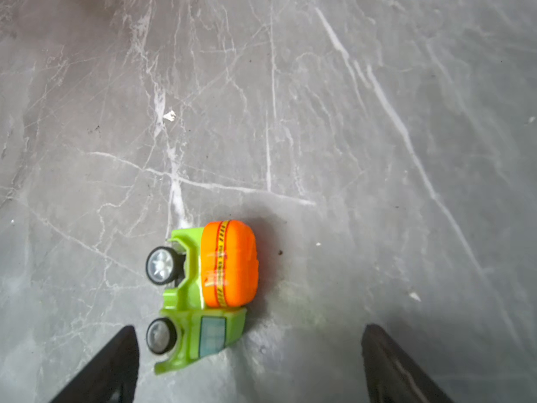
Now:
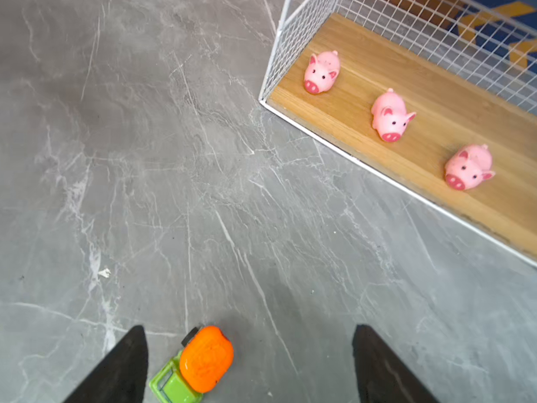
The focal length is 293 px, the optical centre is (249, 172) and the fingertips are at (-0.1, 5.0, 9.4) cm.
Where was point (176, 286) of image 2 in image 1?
[254, 125]
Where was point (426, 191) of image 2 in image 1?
out of view
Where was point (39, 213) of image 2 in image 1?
[109, 59]
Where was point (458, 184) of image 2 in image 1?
out of view
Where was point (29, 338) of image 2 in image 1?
[104, 187]
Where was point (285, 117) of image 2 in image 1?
out of view
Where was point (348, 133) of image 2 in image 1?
out of view
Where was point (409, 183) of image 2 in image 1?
out of view
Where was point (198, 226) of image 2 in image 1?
[287, 37]
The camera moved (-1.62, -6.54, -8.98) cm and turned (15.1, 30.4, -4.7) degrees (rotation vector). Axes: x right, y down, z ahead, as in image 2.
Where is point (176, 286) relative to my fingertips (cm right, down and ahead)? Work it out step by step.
Same point in image 1: (254, 125)
Lens distortion: small
Without the rotation = (254, 125) rotated by (-15.1, -30.4, 4.7) degrees = (85, 197)
Disparity in x = 85 - 176 = -91 px
Pixels from centre = 85 - 249 = -164 px
Depth = (focal length × move right - pixels from centre × move ahead) / disparity = (293 × (-1.62) - (-164) × (-8.98)) / (-91) = (-474.66 - 1472.72) / (-91) = -1947.38 / (-91) = 21.4 cm
Right of the camera ≈ -5.3 cm
Down from the camera ≈ 7.8 cm
Offset = (right, down, depth) - fingertips = (-5.3, 7.8, 21.4) - (-0.1, 5.0, 9.4) = (-5.2, 2.8, 12.0) cm
Would closing now pinch that exact spot? no
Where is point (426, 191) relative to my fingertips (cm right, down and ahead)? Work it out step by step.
Same point in image 1: out of view, so can't triangulate
Depth ≈ 27.3 cm
Right of the camera ≈ 16.6 cm
Down from the camera ≈ 1.6 cm
Offset = (right, down, depth) - fingertips = (16.6, 1.6, 27.3) - (-0.1, 5.0, 9.4) = (16.7, -3.4, 17.9) cm
Would closing now pinch that exact spot? no
